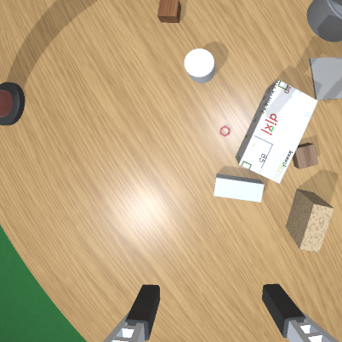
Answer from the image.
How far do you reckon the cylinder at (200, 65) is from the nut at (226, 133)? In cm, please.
12.2 cm
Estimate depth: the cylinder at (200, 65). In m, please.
0.370 m
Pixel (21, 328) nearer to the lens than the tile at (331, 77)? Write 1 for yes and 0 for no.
0
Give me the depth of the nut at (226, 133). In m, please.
0.436 m
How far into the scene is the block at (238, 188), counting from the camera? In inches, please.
16.2 in
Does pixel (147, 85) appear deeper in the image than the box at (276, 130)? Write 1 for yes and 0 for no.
1
